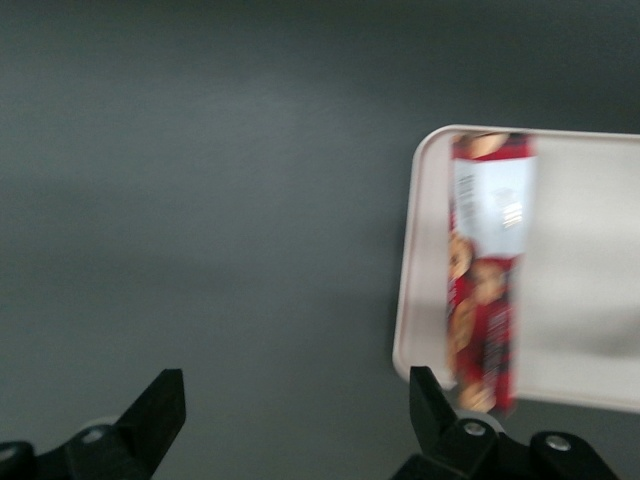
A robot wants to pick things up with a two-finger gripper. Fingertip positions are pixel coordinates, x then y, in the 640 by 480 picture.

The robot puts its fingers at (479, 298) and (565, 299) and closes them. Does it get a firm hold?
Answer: No

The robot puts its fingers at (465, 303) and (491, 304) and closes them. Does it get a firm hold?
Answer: No

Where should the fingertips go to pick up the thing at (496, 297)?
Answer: [[437, 266], [520, 267]]

